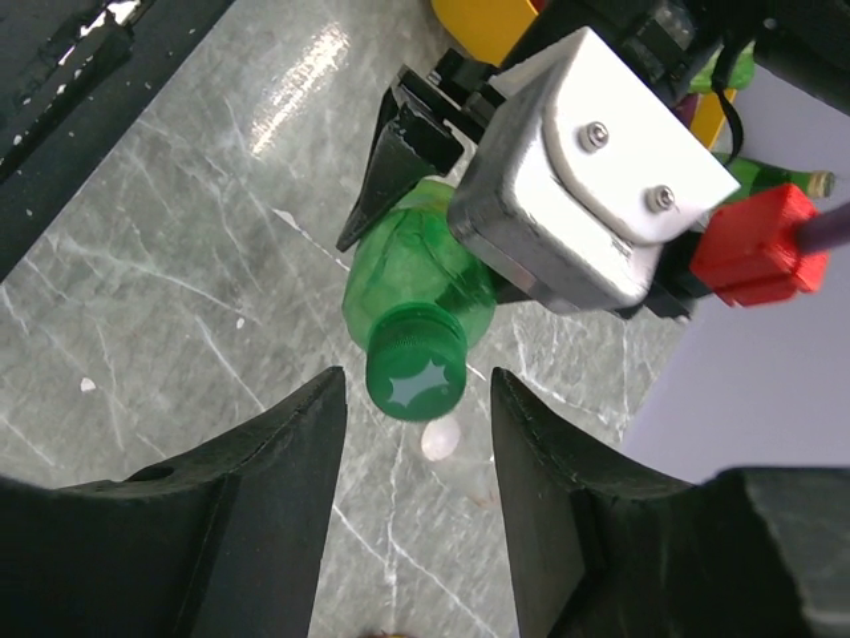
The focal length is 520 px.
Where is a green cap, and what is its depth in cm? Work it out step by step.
Location: (417, 342)
Endpoints: (417, 303), (417, 420)
Span in pixels = 420 - 303 = 117 px
True span ≈ 3.7 cm
Depth = focal length * true span / span in pixels = 520 * 3.7 / 117 = 16.4 cm
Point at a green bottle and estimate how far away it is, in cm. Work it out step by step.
Location: (434, 278)
Endpoints: (347, 325), (490, 280)
Span in pixels = sqrt((490 - 347)^2 + (325 - 280)^2) = 150 px
True span ≈ 6.0 cm
Depth = focal length * true span / span in pixels = 520 * 6.0 / 150 = 20.8 cm
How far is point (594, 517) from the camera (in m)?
0.053
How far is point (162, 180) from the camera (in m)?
0.346
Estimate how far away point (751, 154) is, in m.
0.805
